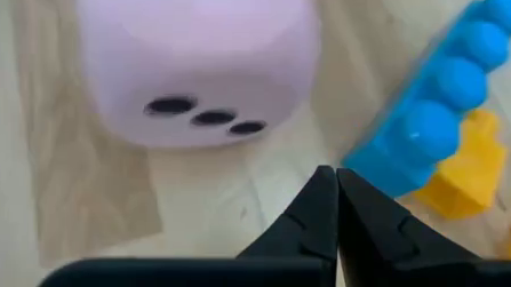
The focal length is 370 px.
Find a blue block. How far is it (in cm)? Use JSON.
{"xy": [413, 140], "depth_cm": 15.2}
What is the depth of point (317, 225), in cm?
7.0
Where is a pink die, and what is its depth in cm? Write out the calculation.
Position in the image: (200, 20)
Endpoints: (81, 29), (318, 29)
Size in the image = 318 - 81 = 237 px
Actual size ~ 7.7 cm
Distance = focal length * actual size / size in the image = 370 * 7.7 / 237 = 12.0 cm
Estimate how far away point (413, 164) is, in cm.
15.9
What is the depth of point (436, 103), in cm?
16.1
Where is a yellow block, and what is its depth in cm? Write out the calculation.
Position in the image: (458, 191)
Endpoints: (441, 215), (495, 137)
Size in the image = sqrt((495 - 441)**2 + (215 - 137)**2) = 95 px
Actual size ~ 4.9 cm
Distance = focal length * actual size / size in the image = 370 * 4.9 / 95 = 19.1 cm
